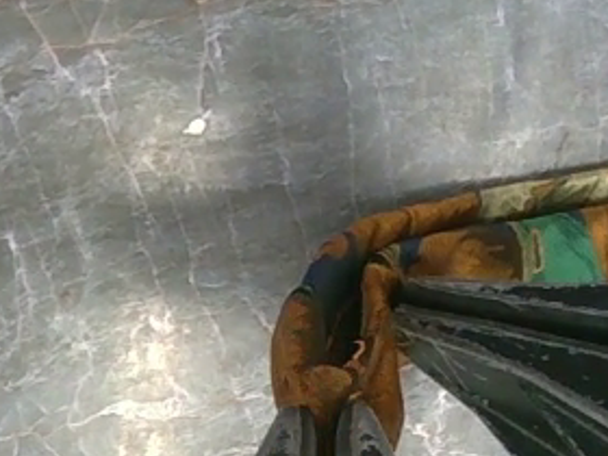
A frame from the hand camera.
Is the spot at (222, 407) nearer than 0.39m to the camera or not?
Yes.
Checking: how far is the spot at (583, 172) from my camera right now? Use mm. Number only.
249
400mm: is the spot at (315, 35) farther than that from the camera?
No.
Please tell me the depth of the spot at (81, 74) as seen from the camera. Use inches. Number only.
7.6
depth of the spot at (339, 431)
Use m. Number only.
0.128
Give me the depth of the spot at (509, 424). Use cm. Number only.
20.4
